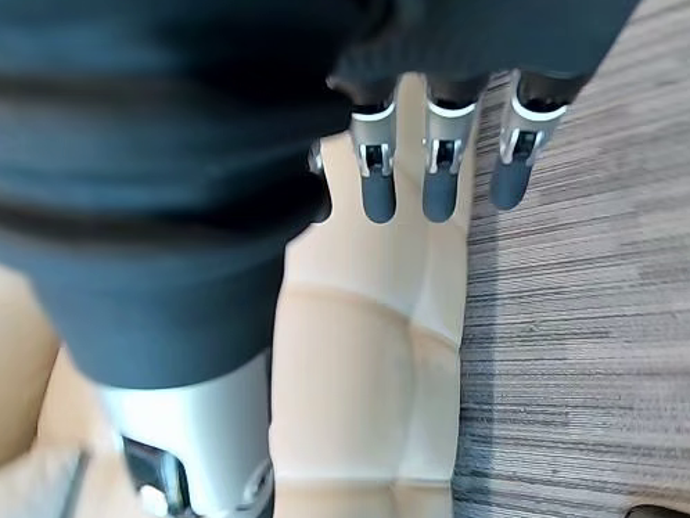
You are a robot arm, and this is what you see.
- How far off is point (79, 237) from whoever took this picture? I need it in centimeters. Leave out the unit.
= 5.1
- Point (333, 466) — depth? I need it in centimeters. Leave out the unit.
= 37.7
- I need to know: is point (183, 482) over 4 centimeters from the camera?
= yes
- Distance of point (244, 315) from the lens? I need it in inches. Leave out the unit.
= 2.4
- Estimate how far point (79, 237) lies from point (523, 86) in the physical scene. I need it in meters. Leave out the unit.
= 0.105
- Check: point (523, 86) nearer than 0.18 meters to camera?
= yes
